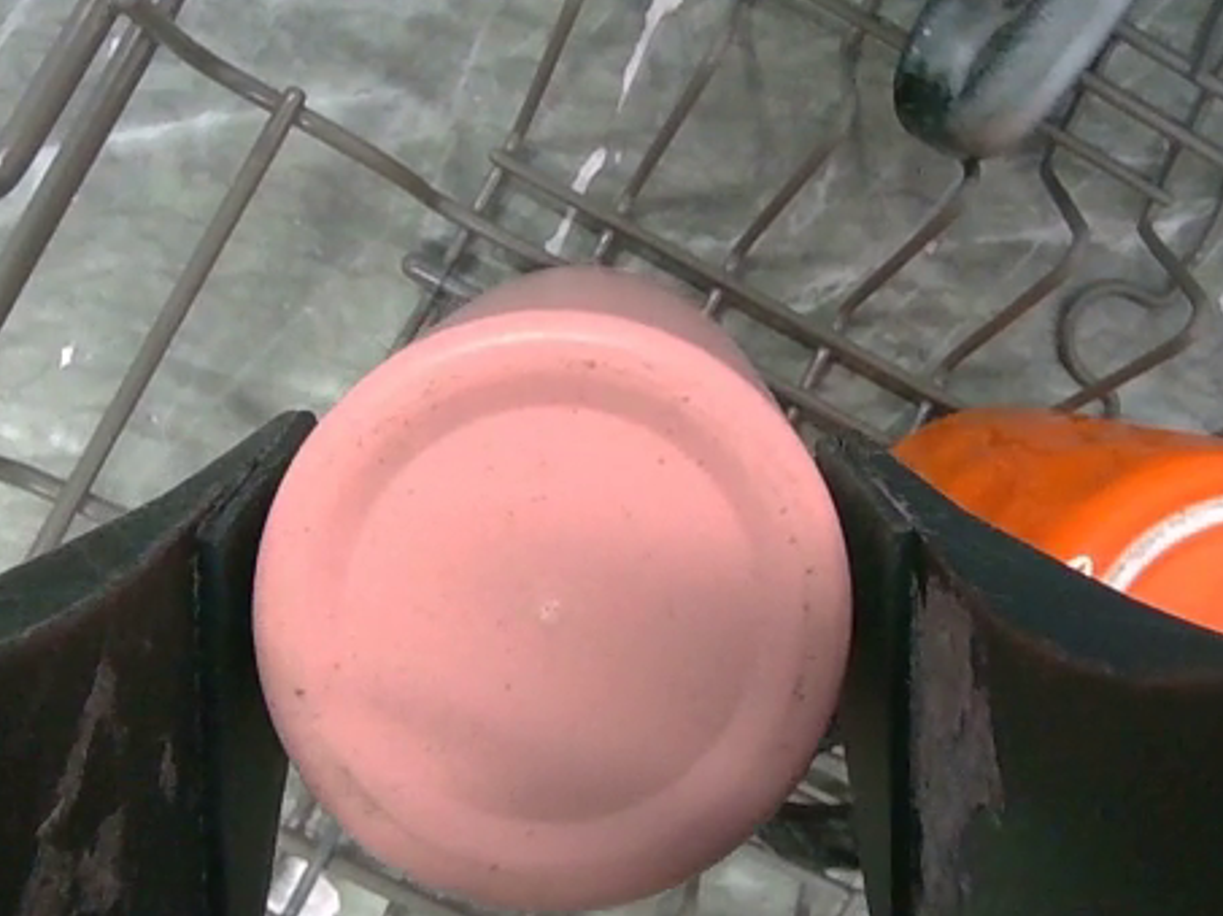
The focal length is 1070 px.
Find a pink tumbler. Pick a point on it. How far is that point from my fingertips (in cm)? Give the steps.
Where the fingertips would meet: at (600, 439), depth: about 14.9 cm
Pink tumbler: at (549, 652), depth: about 10.5 cm
Forward = object depth - fingertip depth = 10.5 - 14.9 = -4.4 cm
Right of the fingertips: about -0.4 cm
Down from the fingertips: about 1.6 cm
Straight-line distance = sqrt(forward^2 + right^2 + down^2) = sqrt((-4.4)^2 + (-0.4)^2 + 1.6^2) = 4.7 cm
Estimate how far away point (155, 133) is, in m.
0.24
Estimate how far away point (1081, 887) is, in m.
0.07
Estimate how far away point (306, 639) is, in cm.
10.4
